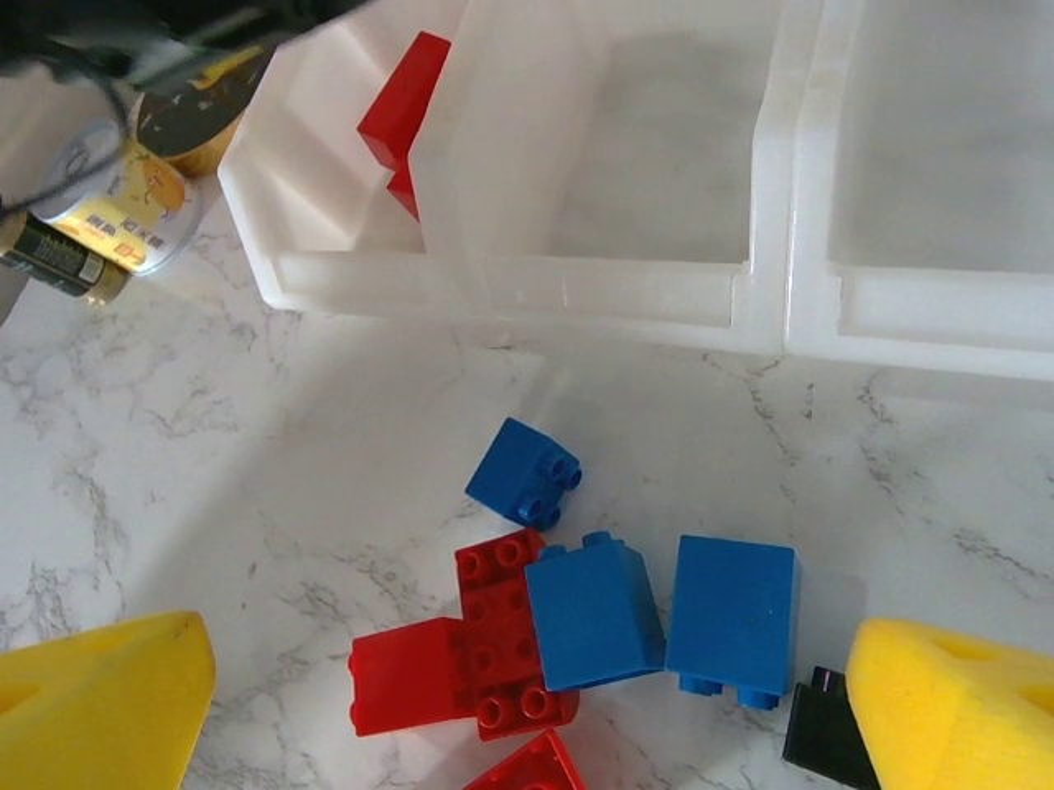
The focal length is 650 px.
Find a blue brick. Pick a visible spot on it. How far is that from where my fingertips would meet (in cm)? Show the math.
Where the fingertips would meet: at (530, 650), depth ≈ 9.3 cm
Blue brick: at (598, 626), depth ≈ 19.2 cm
Forward = object depth − fingertip depth = 19.2 − 9.3 = 9.9 cm
Right of the fingertips ≈ 2.1 cm
Down from the fingertips ≈ 3.1 cm
Total distance = √(forward² + right² + down²) = √(9.9² + 2.1² + 3.1²) = 10.6 cm
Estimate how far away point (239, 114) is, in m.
0.417
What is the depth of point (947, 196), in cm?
22.2
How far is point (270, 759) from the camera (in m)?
0.259
